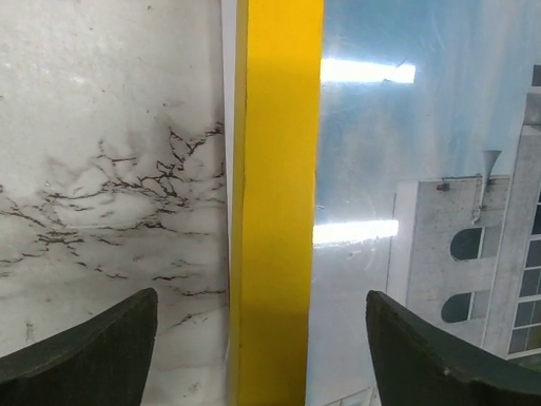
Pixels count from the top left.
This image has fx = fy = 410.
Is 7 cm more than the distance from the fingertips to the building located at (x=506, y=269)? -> nope
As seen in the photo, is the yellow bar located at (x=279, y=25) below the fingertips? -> nope
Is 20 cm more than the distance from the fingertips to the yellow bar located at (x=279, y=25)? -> yep
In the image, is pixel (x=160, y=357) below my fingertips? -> yep
